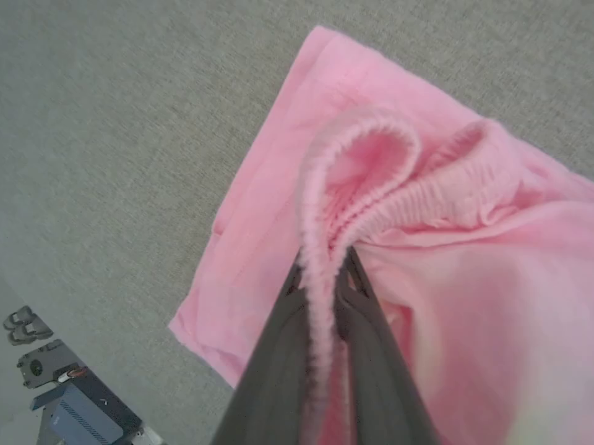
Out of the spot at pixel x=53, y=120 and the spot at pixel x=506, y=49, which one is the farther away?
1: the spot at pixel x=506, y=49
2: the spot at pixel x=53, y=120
2
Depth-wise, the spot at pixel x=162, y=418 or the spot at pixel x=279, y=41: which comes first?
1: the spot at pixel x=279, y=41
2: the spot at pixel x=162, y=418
1
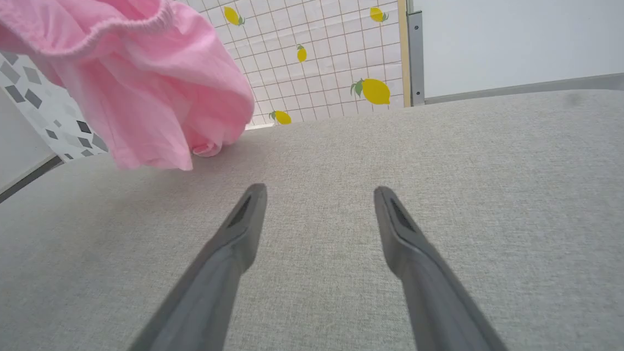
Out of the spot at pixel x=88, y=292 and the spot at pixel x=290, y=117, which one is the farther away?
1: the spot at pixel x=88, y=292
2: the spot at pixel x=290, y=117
2
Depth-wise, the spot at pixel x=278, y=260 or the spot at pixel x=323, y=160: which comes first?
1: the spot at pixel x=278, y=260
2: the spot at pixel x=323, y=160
1
